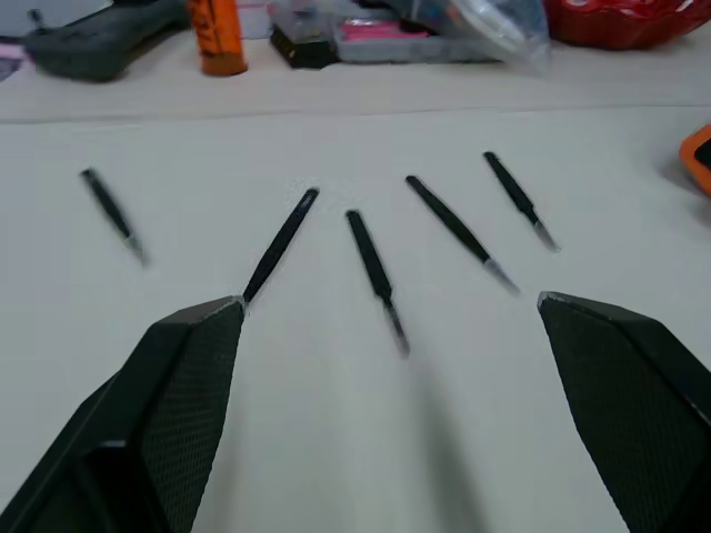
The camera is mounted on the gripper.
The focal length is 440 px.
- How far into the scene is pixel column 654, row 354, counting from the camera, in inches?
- 2.6 in
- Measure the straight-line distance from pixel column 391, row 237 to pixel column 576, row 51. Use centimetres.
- 38.2 cm
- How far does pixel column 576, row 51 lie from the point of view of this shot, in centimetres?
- 47.0 cm
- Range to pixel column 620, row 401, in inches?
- 2.8 in
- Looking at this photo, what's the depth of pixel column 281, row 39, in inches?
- 17.7 in
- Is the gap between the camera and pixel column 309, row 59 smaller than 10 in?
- no
